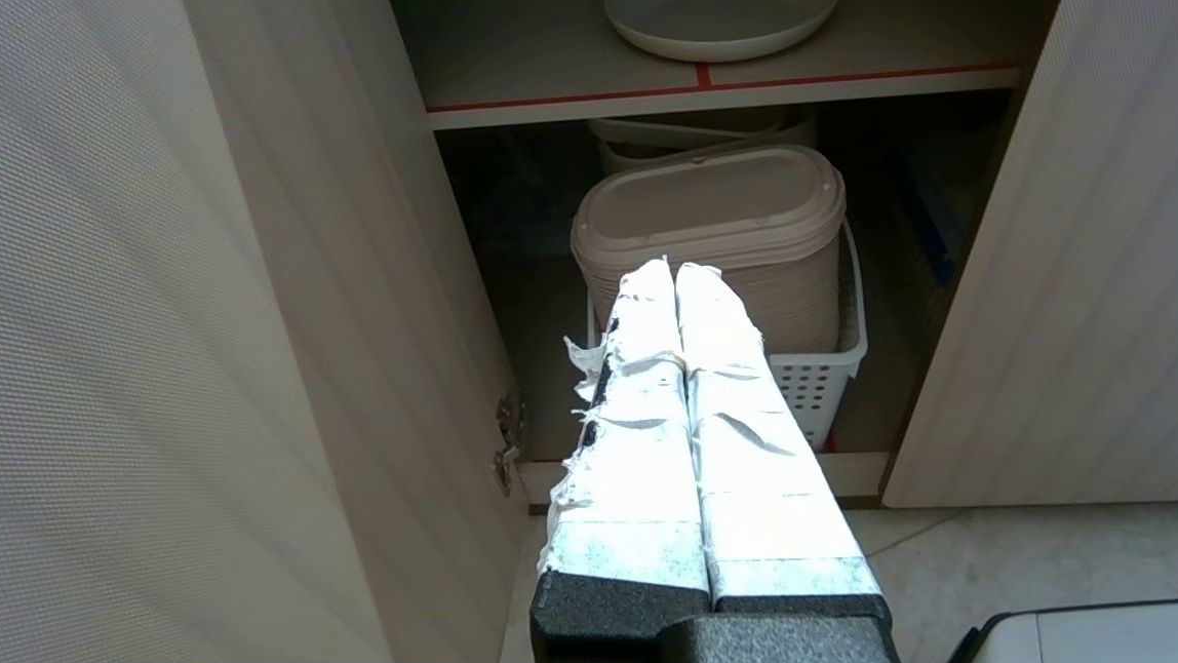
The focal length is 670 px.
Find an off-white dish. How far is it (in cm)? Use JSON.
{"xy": [722, 3], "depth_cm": 61.3}
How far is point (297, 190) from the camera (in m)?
0.350
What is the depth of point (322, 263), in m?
0.372
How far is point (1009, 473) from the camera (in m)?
0.677
